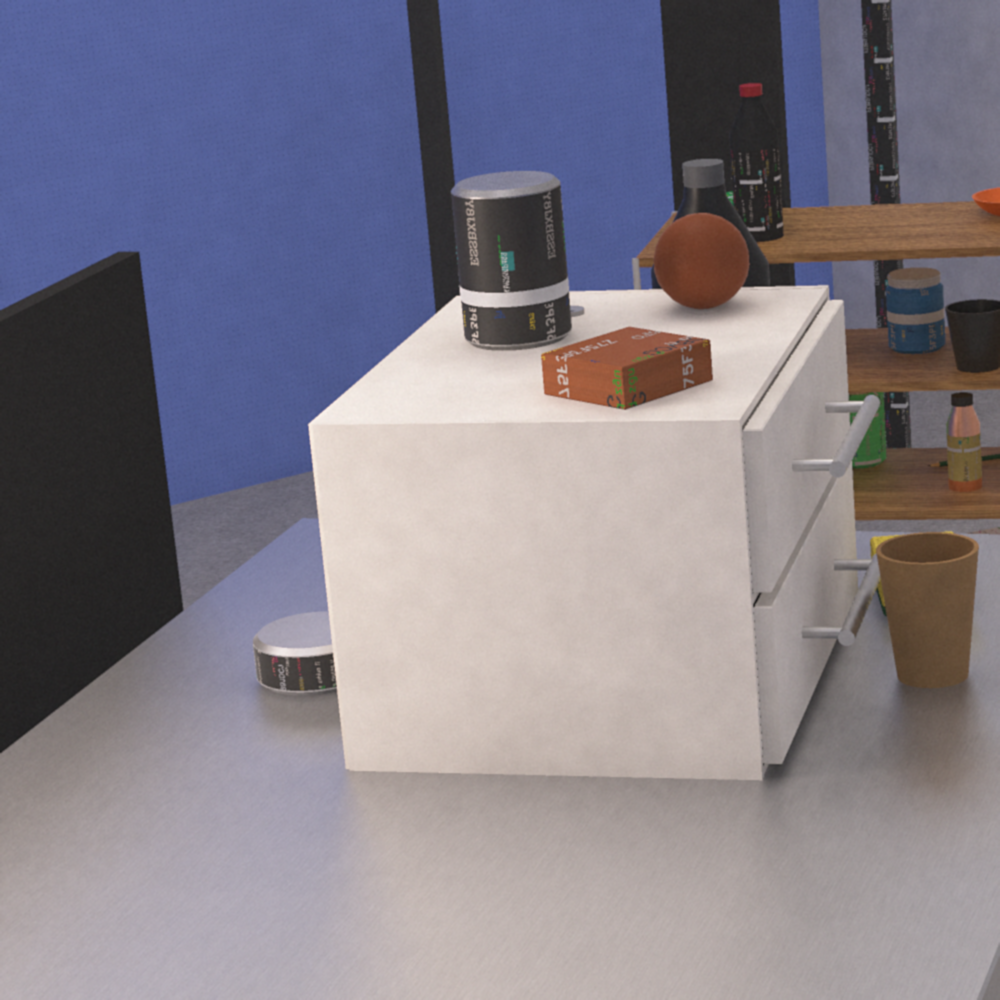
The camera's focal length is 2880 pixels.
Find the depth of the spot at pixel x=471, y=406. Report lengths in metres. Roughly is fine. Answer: Estimated at 1.8 m.
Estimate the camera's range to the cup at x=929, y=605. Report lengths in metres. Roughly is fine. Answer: About 1.9 m from the camera.
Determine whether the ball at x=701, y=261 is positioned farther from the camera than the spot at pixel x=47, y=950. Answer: yes
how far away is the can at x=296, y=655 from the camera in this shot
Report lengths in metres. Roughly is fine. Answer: I'd estimate 2.0 m.
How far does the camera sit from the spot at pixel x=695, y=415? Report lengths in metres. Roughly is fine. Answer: Estimated at 1.7 m.
